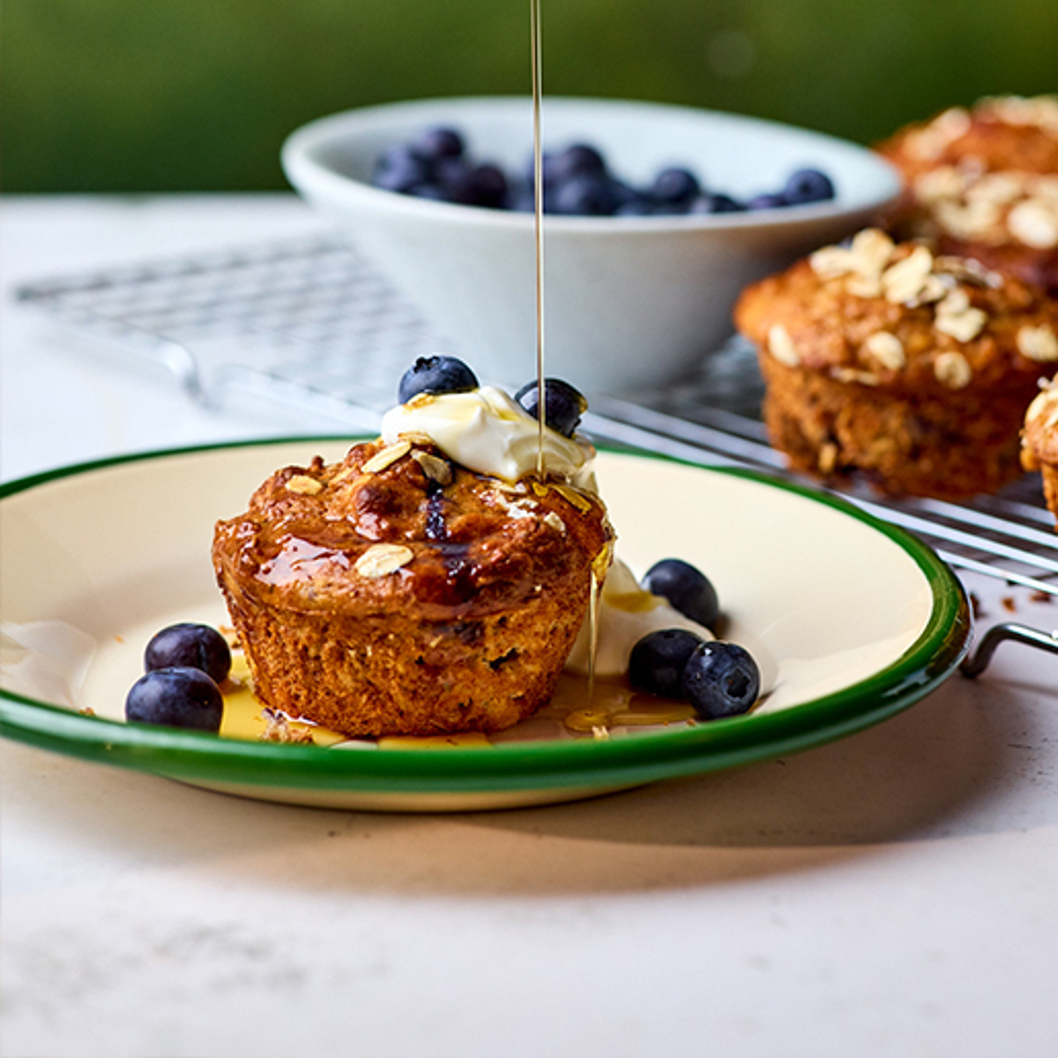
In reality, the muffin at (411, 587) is 7 cm wide.
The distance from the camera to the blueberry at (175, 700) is 39 cm.
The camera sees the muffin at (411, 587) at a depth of 39 cm.
